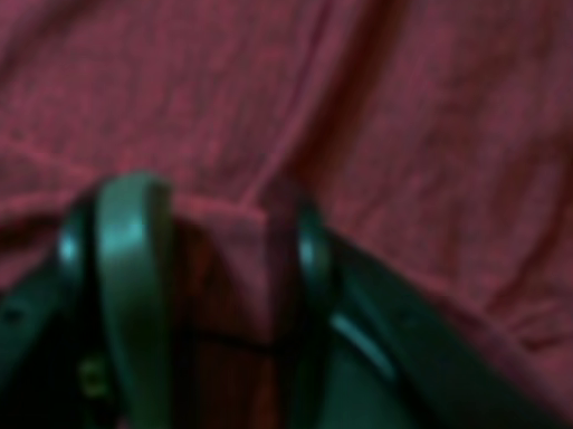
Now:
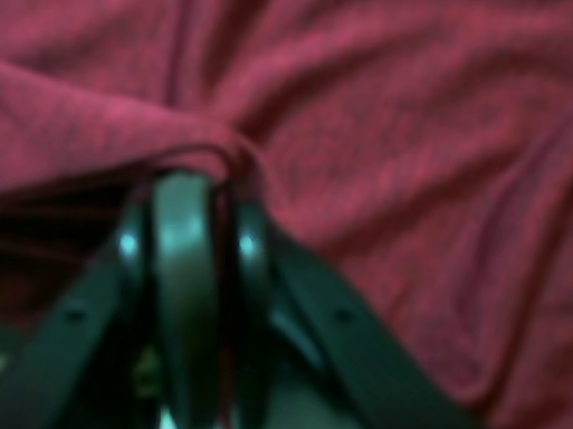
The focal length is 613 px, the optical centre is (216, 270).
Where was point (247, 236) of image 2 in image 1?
on the gripper
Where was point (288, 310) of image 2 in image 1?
on the gripper
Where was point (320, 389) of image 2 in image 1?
on the gripper
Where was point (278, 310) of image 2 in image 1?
on the gripper
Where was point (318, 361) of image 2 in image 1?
on the gripper
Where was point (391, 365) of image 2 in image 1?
on the gripper
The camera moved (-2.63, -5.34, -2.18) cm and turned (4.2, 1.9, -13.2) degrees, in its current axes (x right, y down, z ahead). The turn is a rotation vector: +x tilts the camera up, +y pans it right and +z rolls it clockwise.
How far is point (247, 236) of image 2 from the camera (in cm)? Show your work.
In image 1: it moves with the camera, so can't triangulate
Depth by eye ≈ 9.6 cm
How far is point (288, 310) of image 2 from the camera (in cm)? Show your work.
In image 1: it moves with the camera, so can't triangulate
Depth by eye ≈ 8.8 cm
